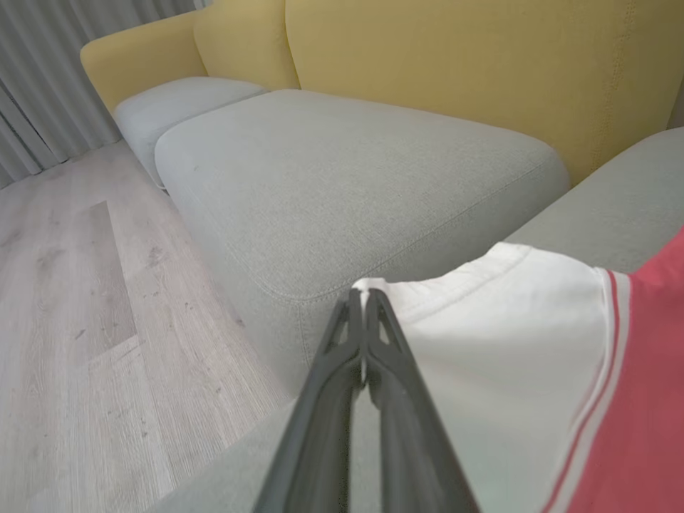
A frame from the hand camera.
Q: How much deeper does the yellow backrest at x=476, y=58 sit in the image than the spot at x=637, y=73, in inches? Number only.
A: 6.5
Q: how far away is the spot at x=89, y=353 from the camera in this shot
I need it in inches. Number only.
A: 36.6
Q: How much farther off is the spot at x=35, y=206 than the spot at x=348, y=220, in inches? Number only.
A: 60.8
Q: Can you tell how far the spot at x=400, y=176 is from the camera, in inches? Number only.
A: 21.0
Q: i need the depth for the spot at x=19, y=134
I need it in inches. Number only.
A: 99.5
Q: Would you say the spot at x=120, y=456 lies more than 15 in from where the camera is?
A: Yes.
